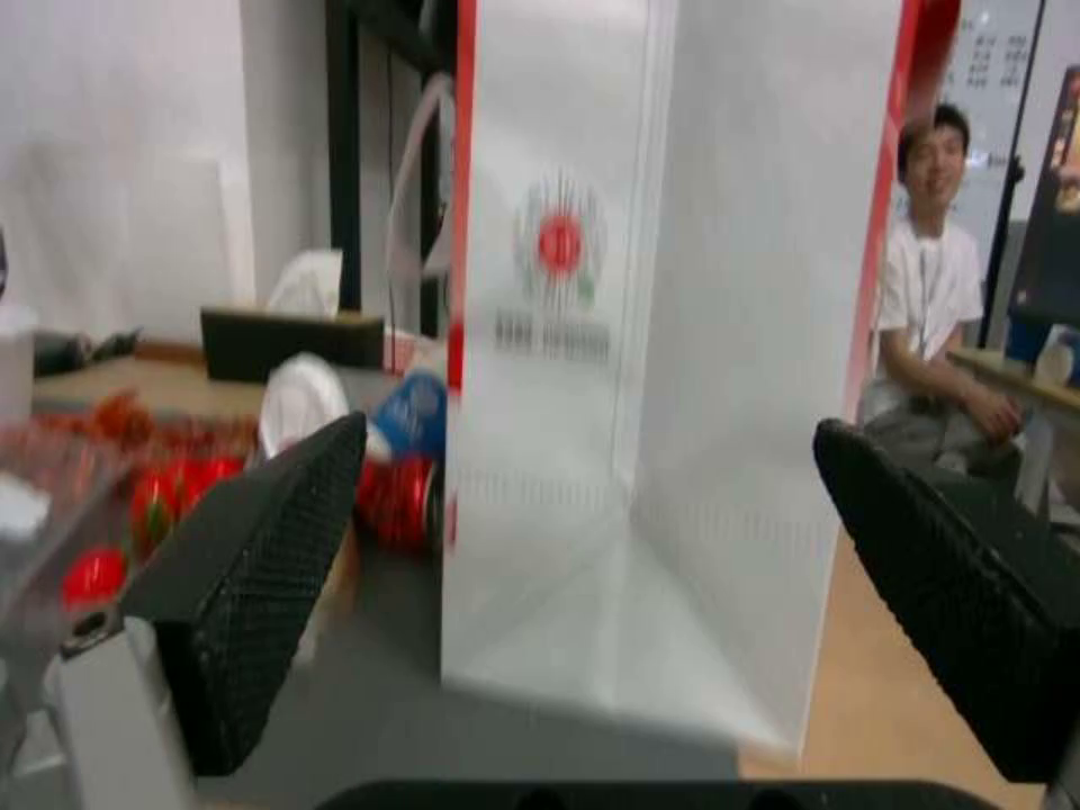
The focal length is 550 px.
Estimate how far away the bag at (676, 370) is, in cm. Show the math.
Physical span ≈ 18.2 cm
Edges: (450, 363), (860, 376)
Span in pixels = √((860 − 450)² + (376 − 363)²) = 410 px
Distance from the camera = focal length × physical span ÷ span in pixels = 550 × 18.2 ÷ 410 = 24.4 cm
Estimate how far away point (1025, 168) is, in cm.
216.0
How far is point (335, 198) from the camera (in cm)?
91.5
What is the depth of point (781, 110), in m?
0.220
